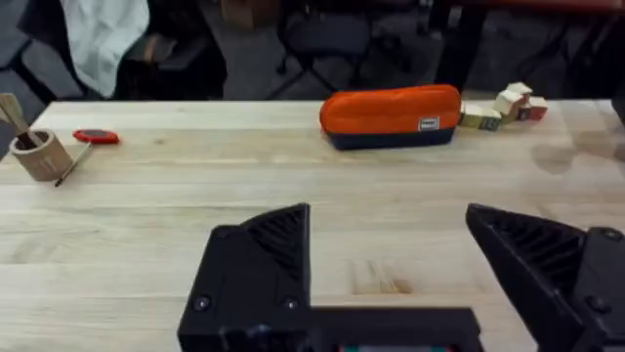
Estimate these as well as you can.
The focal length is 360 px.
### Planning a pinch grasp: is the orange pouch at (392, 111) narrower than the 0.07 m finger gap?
No.

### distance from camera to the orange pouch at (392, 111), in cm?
56.9 cm.

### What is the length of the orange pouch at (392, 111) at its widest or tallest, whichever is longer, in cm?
23.4 cm.

